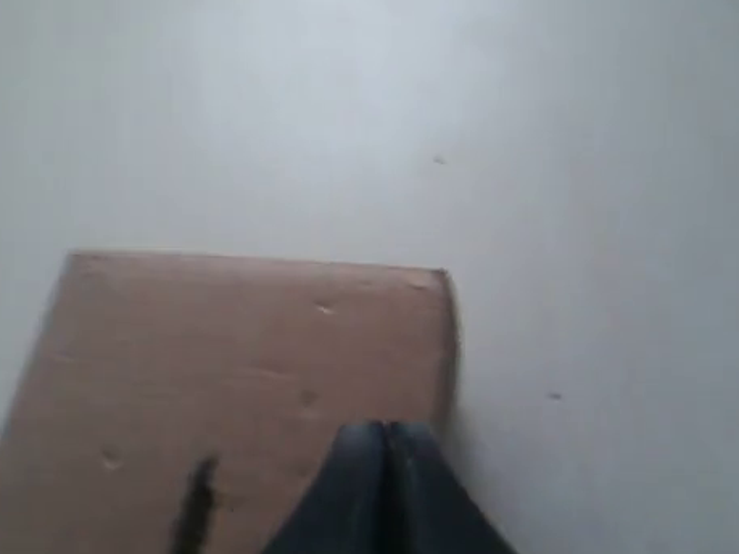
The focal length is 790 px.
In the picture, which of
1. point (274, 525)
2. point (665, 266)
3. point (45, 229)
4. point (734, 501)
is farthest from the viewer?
point (45, 229)

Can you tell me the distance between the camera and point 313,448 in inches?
9.10

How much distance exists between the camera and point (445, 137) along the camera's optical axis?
410 mm

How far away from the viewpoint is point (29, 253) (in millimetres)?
404

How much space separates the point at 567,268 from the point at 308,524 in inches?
11.84

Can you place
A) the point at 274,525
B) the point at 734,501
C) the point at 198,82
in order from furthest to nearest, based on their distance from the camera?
the point at 198,82, the point at 734,501, the point at 274,525

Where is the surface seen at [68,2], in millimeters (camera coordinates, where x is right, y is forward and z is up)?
(-182, 486, 166)

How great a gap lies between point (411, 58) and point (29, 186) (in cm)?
21.5

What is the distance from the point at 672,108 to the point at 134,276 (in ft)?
0.929

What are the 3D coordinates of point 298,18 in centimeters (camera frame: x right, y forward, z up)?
(-4.1, 46.0, 15.0)

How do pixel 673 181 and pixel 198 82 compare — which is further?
pixel 198 82

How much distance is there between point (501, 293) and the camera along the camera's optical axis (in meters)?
0.366

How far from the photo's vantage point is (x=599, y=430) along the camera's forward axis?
33.3cm

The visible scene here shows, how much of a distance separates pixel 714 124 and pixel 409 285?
0.750 ft

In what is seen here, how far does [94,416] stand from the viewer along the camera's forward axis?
0.795ft

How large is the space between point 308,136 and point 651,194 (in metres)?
0.176

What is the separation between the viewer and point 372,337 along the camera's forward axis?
0.246 metres

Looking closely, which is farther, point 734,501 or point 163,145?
point 163,145

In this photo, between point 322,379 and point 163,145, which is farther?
point 163,145

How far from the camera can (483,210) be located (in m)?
0.387

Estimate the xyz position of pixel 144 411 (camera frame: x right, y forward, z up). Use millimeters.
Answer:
(-68, 242, -41)

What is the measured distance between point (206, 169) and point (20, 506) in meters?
0.222

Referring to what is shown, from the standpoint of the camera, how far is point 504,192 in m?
0.391
